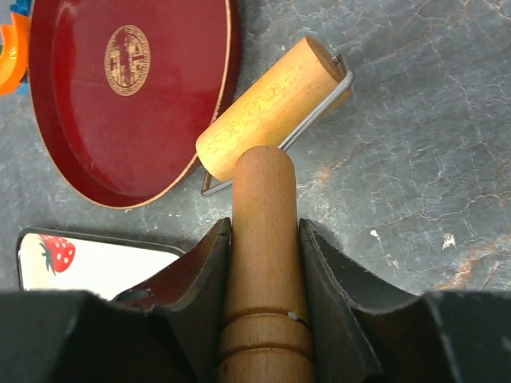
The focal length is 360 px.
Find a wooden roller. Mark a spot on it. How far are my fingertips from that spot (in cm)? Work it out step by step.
Where the fingertips would meet: at (267, 227), depth ≈ 14.9 cm
Wooden roller: at (258, 122), depth ≈ 19.8 cm
Forward = object depth - fingertip depth = 19.8 - 14.9 = 4.9 cm
Right of the fingertips ≈ -0.5 cm
Down from the fingertips ≈ -5.2 cm
Straight-line distance = sqrt(forward^2 + right^2 + down^2) = sqrt(4.9^2 + (-0.5)^2 + (-5.2)^2) = 7.2 cm
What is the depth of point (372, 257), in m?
0.255
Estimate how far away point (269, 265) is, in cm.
11.6
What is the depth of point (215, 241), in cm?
11.2
